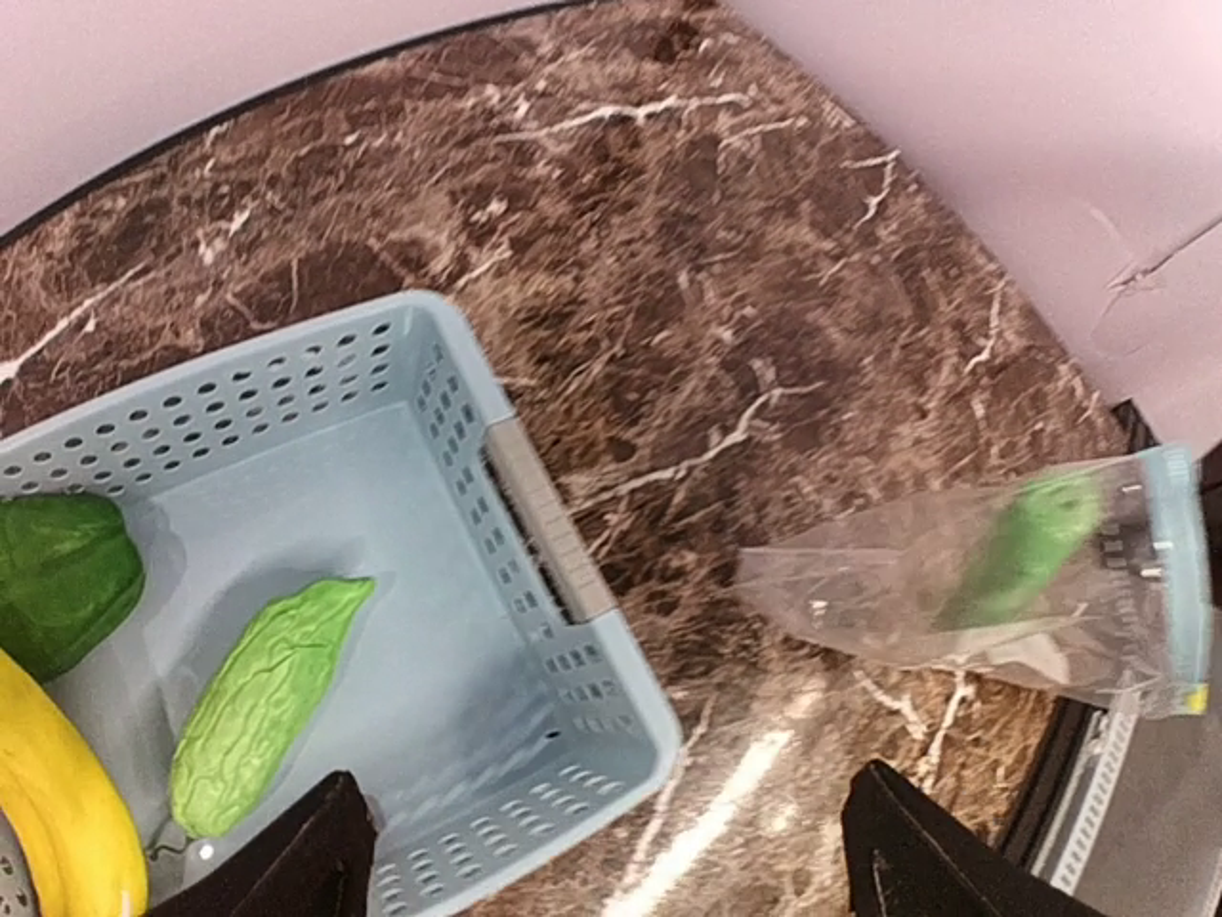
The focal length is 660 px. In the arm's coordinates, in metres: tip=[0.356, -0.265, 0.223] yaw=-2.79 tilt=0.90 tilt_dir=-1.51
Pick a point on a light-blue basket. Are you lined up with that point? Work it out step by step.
Light-blue basket: pixel (346, 444)
Where the gripper would land if it went straight down: (453, 765)
Gap right in the picture ≈ -0.061 m
Gap up in the picture ≈ 0.145 m
Picture right, in the arm's axes = (cos(yaw), sin(yaw)) = (cos(-2.79), sin(-2.79)) = (-0.939, -0.344)
Picture up, in the arm's axes = (-sin(yaw), cos(yaw)) = (0.344, -0.939)
Move = gap right × picture right + gap up × picture up = -0.061 × (-0.939, -0.344) + 0.145 × (0.344, -0.939) = (0.107, -0.115) m
Goal = tip + move = (0.356, -0.265) + (0.107, -0.115) = (0.463, -0.380) m
Distance to move = √(0.107² + (-0.115)²) = 0.157 m
Lined up (within 0.02 m)? 0.157 ≥ 0.02, so no
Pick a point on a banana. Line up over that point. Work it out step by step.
Banana: pixel (86, 841)
Where the gripper would land if it went straight down: (453, 765)
Gap right in the picture ≈ -0.145 m
Gap up in the picture ≈ -0.046 m
Picture right, in the arm's axes = (cos(yaw), sin(yaw)) = (cos(-2.79), sin(-2.79)) = (-0.939, -0.344)
Picture up, in the arm's axes = (-sin(yaw), cos(yaw)) = (0.344, -0.939)
Move = gap right × picture right + gap up × picture up = -0.145 × (-0.939, -0.344) + (-0.046) × (0.344, -0.939) = (0.120, 0.093) m
Goal = tip + move = (0.356, -0.265) + (0.120, 0.093) = (0.476, -0.172) m
Distance to move = √(0.120² + 0.093²) = 0.152 m
Lined up before moving (within 0.02 m)? 0.152 ≥ 0.02, so no
